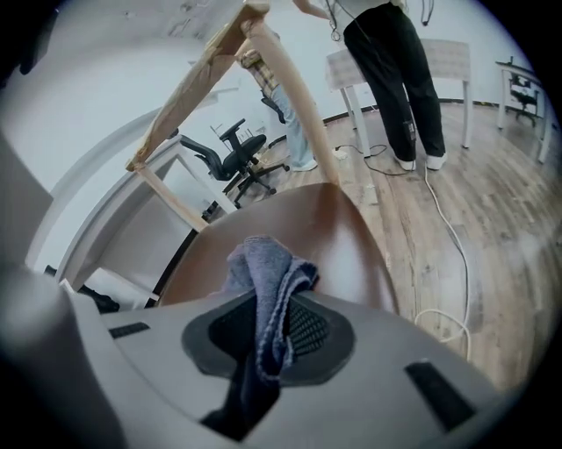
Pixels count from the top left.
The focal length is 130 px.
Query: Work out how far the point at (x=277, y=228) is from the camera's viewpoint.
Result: 7.0 inches
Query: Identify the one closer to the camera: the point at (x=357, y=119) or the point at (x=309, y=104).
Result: the point at (x=309, y=104)
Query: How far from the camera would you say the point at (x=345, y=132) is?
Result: 52.8 inches
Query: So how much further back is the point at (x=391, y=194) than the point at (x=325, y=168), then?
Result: 14.6 inches
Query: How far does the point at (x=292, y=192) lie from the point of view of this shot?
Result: 8.6 inches
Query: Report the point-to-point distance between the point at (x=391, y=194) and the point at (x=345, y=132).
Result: 50.8 inches
